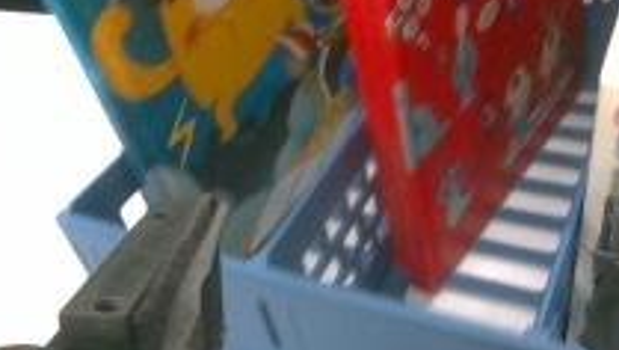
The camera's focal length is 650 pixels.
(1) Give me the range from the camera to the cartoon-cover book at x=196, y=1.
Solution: 256 mm
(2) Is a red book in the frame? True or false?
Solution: true
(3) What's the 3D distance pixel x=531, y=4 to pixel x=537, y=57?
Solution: 30 mm
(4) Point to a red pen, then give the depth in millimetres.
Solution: not in this picture
